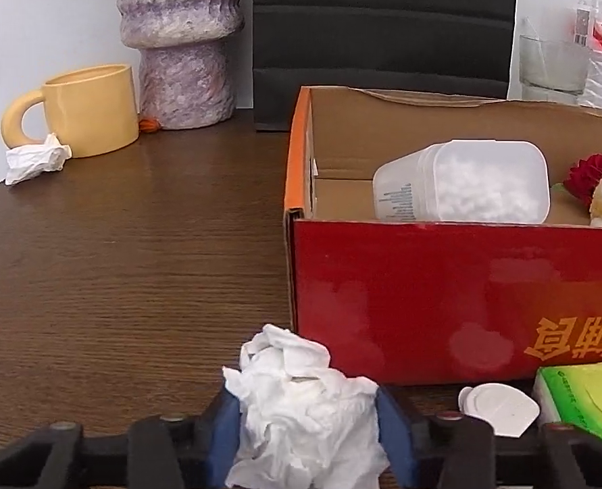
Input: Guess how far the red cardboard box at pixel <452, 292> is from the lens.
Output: It's about 6.2 inches away.
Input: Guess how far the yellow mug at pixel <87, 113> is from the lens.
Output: It's about 17.4 inches away.
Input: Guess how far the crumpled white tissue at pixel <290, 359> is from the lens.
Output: It's about 5.9 inches away.
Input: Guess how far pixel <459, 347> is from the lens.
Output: It's about 6.7 inches away.
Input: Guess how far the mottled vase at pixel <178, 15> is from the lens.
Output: It's about 17.7 inches away.
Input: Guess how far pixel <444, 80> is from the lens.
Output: It's about 18.4 inches away.
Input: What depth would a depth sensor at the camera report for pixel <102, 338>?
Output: About 8.9 inches.
